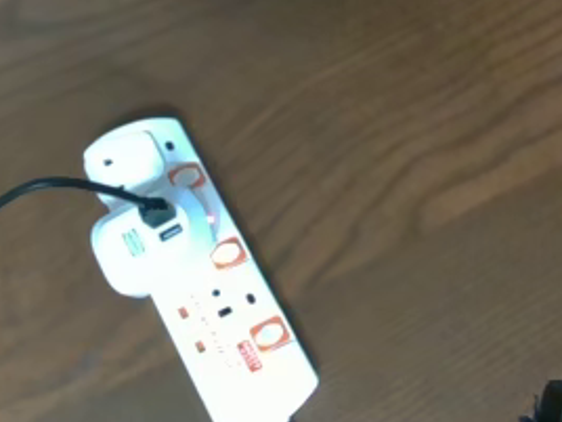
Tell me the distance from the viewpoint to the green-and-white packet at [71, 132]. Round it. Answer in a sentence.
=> I can't find the green-and-white packet in this picture.
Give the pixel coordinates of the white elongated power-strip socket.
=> [202, 311]
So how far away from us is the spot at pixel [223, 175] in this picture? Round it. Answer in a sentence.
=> The camera is 18 in from the spot at pixel [223, 175].
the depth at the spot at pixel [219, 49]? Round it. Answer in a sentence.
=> That's 18 in.
